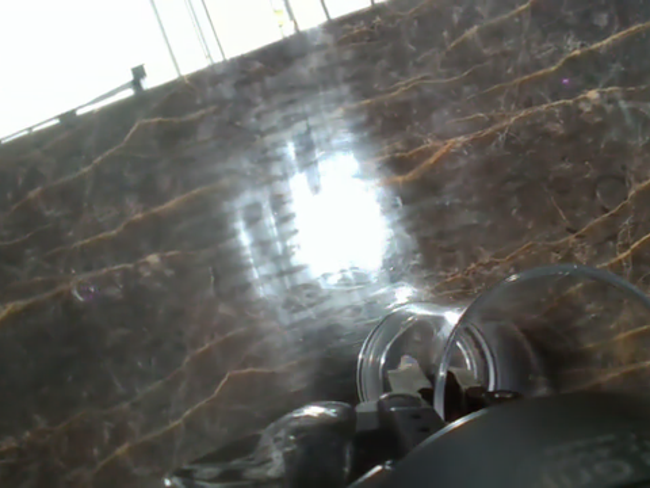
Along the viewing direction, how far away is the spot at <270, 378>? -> From the lens, the spot at <270, 378> is about 33.1 cm away.
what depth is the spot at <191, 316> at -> The range from the camera to the spot at <191, 316> is 33.4 cm.
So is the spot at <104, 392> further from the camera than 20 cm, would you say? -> Yep
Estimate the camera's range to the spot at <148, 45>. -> From where the picture was taken, the spot at <148, 45> is about 34.7 cm away.
